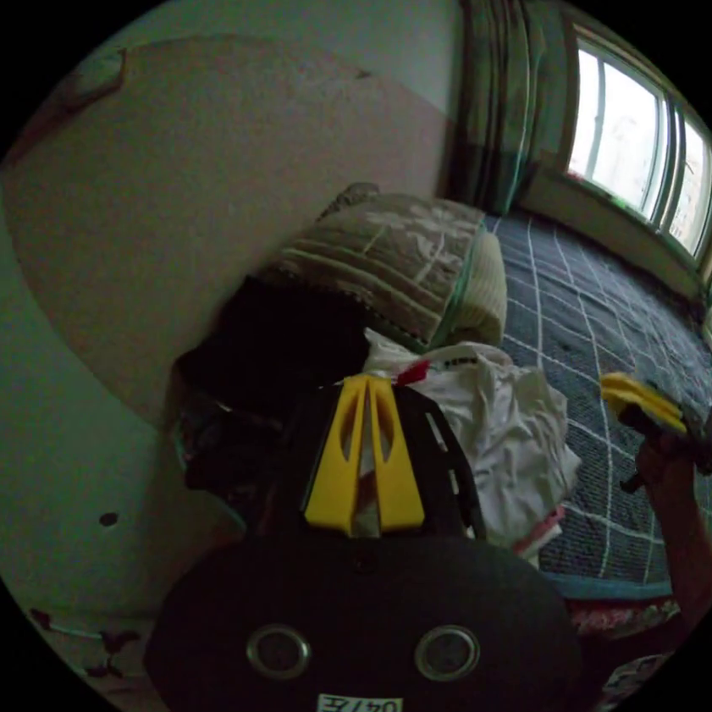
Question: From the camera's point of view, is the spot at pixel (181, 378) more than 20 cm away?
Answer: yep

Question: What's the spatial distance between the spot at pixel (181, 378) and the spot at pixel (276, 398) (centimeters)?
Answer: 28.0 cm

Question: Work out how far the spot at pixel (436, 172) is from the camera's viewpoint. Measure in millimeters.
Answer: 1253 mm

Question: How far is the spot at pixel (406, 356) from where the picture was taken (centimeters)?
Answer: 35.8 cm

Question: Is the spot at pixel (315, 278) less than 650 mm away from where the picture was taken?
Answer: yep

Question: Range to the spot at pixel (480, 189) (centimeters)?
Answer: 141.6 cm

